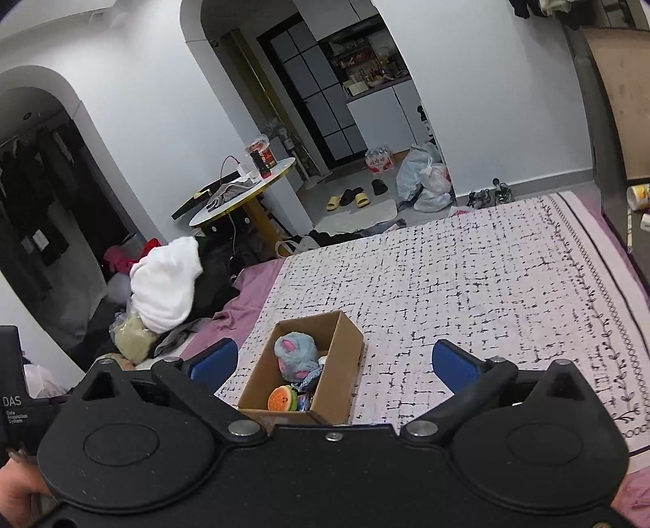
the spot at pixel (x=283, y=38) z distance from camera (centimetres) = 272
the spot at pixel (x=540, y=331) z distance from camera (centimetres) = 40
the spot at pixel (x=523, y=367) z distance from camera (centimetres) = 37
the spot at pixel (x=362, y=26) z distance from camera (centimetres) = 218
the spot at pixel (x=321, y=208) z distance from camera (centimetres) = 270
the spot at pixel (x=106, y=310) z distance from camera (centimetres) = 214
